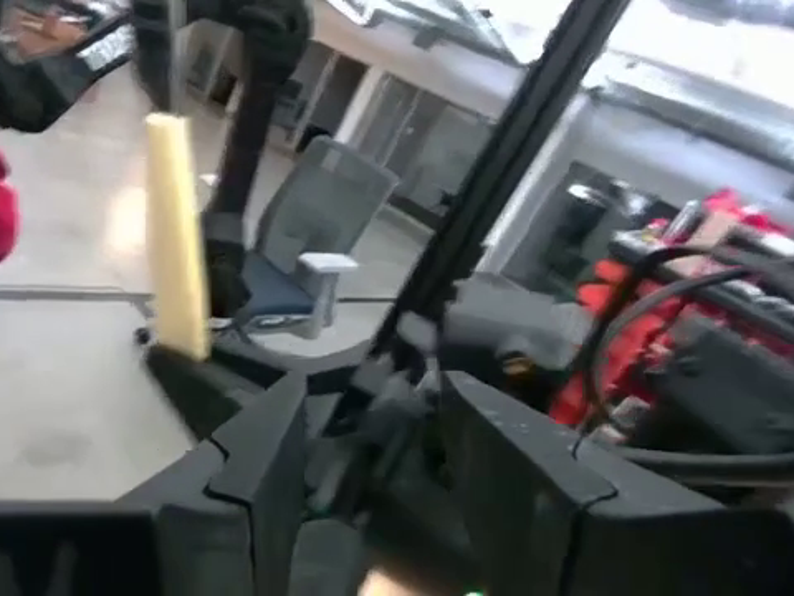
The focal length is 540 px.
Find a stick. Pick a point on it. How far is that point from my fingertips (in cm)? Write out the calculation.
Where the fingertips would meet: pixel (372, 391), depth ≈ 10.9 cm
Stick: pixel (172, 232), depth ≈ 17.6 cm
Ahead = object depth - fingertip depth = 17.6 - 10.9 = 6.7 cm
Right of the fingertips ≈ -5.9 cm
Down from the fingertips ≈ -4.1 cm
Distance = sqrt(ahead^2 + right^2 + down^2) = sqrt(6.7^2 + (-5.9)^2 + (-4.1)^2) = 9.8 cm
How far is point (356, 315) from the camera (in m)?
3.496
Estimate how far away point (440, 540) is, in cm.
16.7
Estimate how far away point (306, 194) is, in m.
2.213
